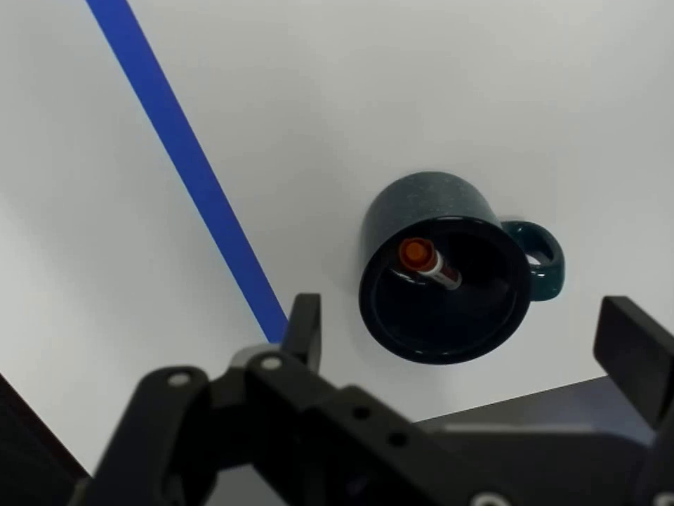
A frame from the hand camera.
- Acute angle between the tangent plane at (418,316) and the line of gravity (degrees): 6
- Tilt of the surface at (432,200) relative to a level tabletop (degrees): 86
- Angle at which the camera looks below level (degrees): 62
